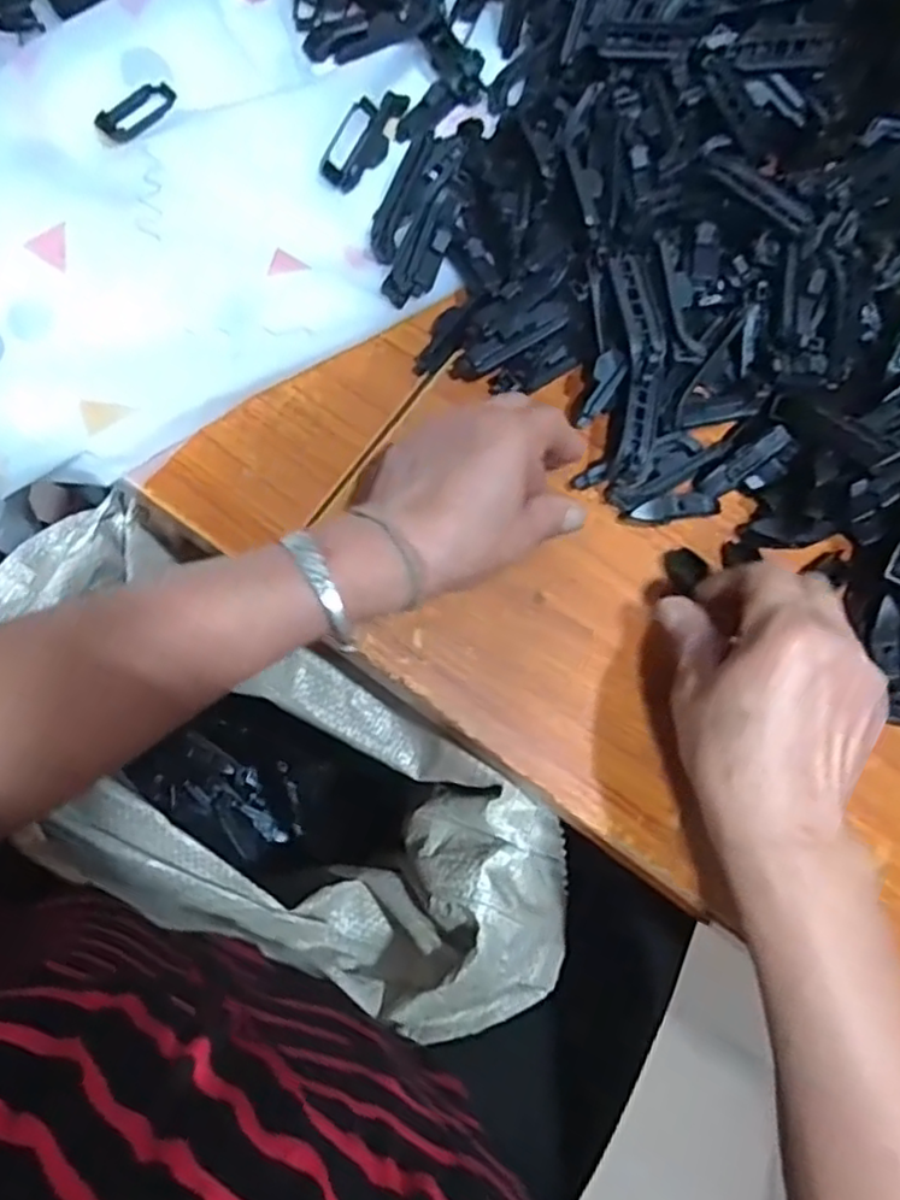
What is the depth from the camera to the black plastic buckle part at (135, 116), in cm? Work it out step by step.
Edge pixels: (102, 134), (173, 89)
True size across the line of sight ≈ 5.0 cm
Size in pixels = √((173 − 102)² + (134 − 89)²) = 84 px
Focal length ≈ 770 px
Depth = focal length × true size ÷ size in pixels = 770 × 5.0 ÷ 84 = 45.8 cm
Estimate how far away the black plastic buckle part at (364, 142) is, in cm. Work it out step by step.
Edge pixels: (390, 91), (339, 189)
True size across the line of sight ≈ 6.7 cm
Size in pixels = √((390 − 339)² + (189 − 91)²) = 110 px
Depth = focal length × true size ÷ size in pixels = 770 × 6.7 ÷ 110 = 46.9 cm
